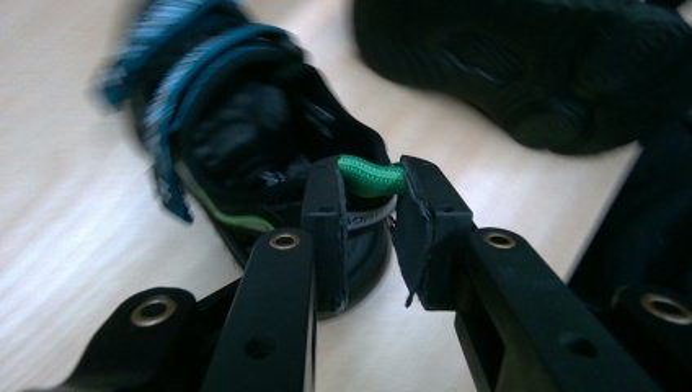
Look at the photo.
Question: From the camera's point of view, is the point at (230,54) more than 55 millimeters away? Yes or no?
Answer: Yes

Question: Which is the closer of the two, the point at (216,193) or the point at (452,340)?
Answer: The point at (216,193) is closer.

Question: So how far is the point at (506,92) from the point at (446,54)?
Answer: Around 38 millimeters, point to point.

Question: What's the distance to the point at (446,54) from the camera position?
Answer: It's 185 millimeters away.

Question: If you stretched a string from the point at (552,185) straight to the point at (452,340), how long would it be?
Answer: Roughly 110 millimeters in a straight line.

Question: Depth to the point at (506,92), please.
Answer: I'd say 188 millimeters.

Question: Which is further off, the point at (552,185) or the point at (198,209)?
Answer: The point at (552,185), it's more distant.

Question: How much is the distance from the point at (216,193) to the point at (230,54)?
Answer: About 41 millimeters.

